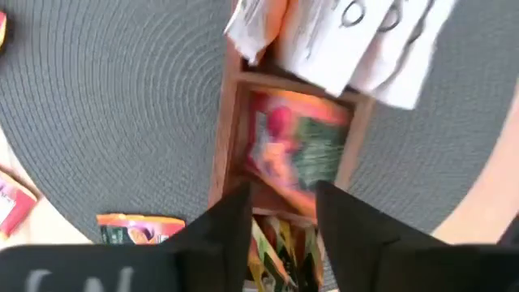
Prompt: displacement to the orange-green sachet @ (x=296, y=150), fingertip origin, gripper axes
Answer in cm.
Response: For the jaws to reach the orange-green sachet @ (x=296, y=150), they need to travel 1.0 cm to the right, 0.2 cm up and 4.8 cm forward.

